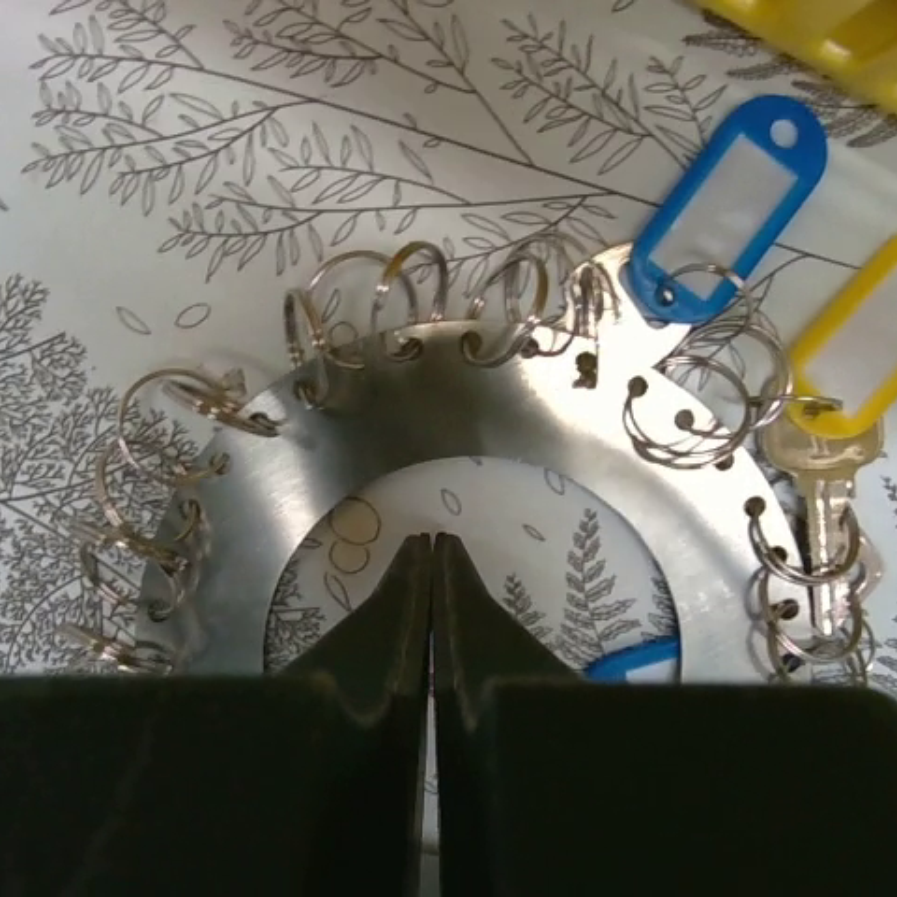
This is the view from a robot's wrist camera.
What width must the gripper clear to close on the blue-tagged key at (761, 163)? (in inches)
~0.9in

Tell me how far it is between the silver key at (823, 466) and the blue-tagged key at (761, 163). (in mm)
~62mm

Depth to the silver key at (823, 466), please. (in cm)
~15.0cm

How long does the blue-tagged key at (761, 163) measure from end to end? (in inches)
~2.0in

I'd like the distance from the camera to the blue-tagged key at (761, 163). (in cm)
~14.3cm

